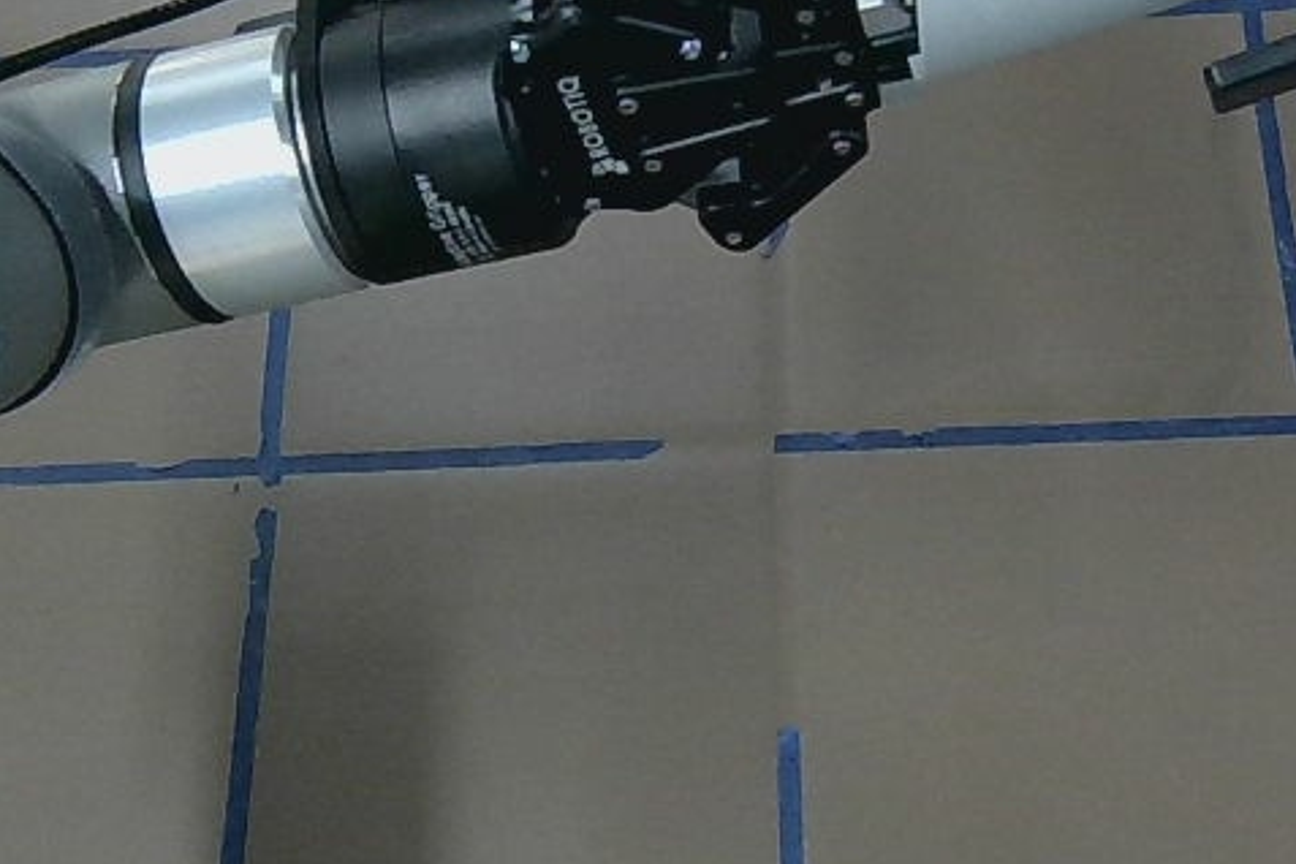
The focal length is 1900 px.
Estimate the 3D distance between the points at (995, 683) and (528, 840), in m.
0.214
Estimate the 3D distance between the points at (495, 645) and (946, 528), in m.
0.210
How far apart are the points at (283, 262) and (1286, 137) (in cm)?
59.4
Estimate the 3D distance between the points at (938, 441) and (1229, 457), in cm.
13.2
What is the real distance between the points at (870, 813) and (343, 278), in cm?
39.0
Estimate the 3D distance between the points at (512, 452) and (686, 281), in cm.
12.1
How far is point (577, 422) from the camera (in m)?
0.896
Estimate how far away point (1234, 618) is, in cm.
83.8
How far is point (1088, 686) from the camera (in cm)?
83.0
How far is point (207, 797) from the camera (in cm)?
82.9
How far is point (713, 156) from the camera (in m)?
0.516
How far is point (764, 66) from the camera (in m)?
0.487
